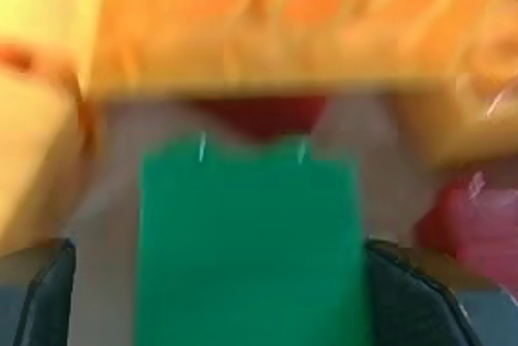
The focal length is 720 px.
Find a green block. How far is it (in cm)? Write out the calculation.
Location: (255, 286)
Edges: (137, 288), (368, 288)
Apparent size = 368 − 137 = 231 px
Physical size ≈ 3.2 cm
Depth = focal length × physical size / apparent size = 720 × 3.2 / 231 = 10.0 cm
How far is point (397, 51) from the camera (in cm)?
10.6
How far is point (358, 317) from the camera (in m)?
0.10
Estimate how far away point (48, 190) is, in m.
0.11
